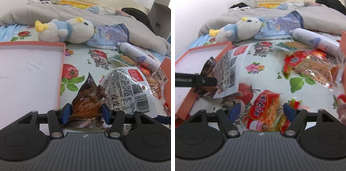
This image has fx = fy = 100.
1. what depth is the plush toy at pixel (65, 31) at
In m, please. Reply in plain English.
Depth: 0.29m.
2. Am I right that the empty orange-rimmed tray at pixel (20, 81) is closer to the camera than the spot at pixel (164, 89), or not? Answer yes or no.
Yes.
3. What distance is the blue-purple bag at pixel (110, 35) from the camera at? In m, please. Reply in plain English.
About 0.42m.
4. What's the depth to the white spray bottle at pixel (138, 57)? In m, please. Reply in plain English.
About 0.39m.
